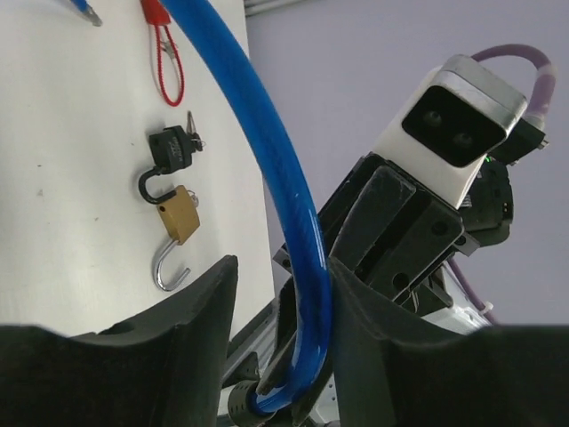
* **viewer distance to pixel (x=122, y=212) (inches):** 15.1
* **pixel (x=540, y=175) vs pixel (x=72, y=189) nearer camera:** pixel (x=72, y=189)
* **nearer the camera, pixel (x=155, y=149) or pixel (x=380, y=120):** pixel (x=155, y=149)
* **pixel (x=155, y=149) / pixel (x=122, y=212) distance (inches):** 3.8
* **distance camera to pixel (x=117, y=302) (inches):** 14.4
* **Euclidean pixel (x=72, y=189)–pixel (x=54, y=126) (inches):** 2.3
